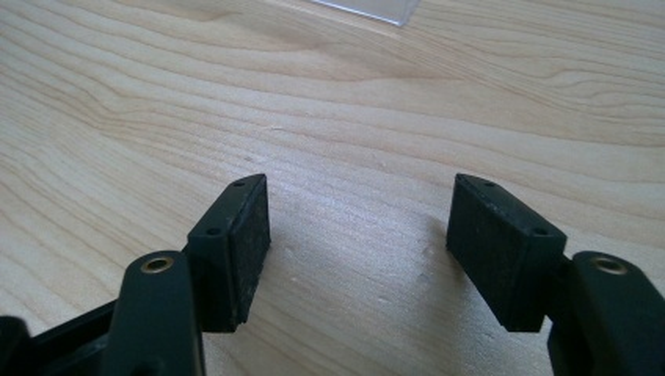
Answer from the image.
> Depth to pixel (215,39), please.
Approximately 0.158 meters.
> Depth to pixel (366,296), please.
Approximately 0.103 meters.
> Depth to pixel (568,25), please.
Approximately 0.162 meters.
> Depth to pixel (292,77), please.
Approximately 0.146 meters.
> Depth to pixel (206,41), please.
Approximately 0.157 meters.
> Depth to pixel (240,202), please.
Approximately 0.079 meters.
